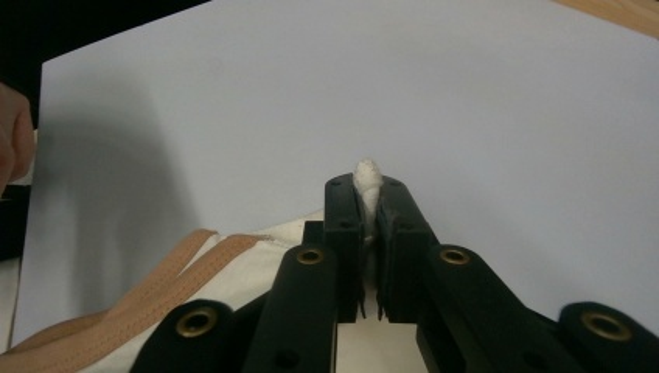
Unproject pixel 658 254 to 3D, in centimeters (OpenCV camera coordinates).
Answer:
(16.4, 3.4, 16.8)

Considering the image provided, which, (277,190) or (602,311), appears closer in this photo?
(602,311)

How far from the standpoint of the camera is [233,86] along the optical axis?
0.320 m

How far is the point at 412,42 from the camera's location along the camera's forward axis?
12.54 inches

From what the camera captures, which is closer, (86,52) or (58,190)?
(58,190)

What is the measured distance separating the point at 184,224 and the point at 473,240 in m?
0.181

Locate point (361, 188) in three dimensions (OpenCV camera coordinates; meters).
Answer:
(0.010, 0.001, 0.102)

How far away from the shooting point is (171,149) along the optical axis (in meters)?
0.276

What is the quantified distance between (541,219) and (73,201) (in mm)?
324

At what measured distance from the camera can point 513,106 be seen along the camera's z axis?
9.69 inches

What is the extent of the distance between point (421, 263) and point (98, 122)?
355mm

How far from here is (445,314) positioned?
0.061 metres

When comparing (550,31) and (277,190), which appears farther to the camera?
(550,31)

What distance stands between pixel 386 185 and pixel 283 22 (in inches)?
13.56

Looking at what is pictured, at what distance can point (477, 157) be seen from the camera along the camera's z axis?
222 mm

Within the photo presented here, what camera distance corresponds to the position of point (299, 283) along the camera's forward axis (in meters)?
0.063

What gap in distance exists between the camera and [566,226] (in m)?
0.184
